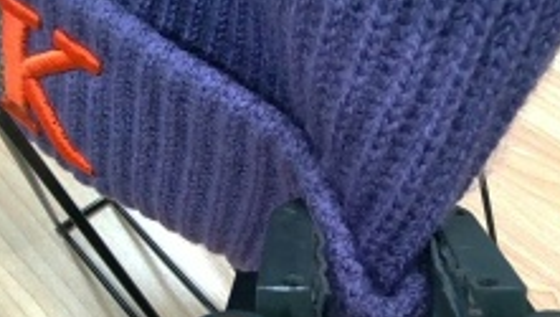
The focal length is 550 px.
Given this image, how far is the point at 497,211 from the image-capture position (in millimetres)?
310

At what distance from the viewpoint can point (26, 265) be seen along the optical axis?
306 millimetres

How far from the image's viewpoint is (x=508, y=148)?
338 mm

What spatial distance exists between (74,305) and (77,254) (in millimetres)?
30

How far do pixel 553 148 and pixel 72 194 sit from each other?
0.296 meters

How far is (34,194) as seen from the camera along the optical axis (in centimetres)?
33.5

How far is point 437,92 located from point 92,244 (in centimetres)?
27.5

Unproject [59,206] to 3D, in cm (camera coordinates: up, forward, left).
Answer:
(-2.9, 32.7, 12.7)

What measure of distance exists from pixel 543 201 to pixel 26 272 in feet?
0.969

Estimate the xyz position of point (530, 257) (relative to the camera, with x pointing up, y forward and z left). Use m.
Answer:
(-0.055, 0.292, -0.139)

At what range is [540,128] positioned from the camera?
347mm

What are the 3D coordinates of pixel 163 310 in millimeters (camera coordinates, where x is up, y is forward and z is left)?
(-79, 285, 60)

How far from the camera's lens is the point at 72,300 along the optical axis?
0.291m

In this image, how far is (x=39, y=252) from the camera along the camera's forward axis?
1.017 ft

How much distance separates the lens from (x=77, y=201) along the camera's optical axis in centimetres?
33.0

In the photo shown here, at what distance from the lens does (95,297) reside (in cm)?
29.2
